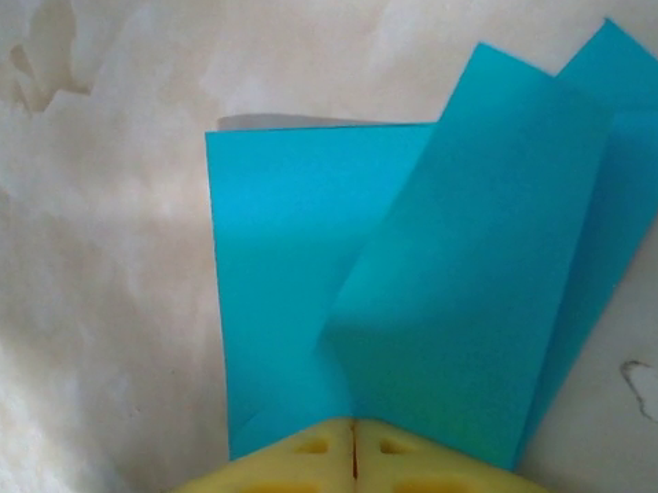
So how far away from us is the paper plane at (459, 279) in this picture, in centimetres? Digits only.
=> 7
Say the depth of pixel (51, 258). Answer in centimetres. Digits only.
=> 16
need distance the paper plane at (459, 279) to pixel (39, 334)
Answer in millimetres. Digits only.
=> 154
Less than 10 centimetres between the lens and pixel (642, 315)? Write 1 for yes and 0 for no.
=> 1
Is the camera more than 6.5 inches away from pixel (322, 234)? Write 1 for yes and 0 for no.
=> 0
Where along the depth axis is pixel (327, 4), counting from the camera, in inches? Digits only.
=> 3
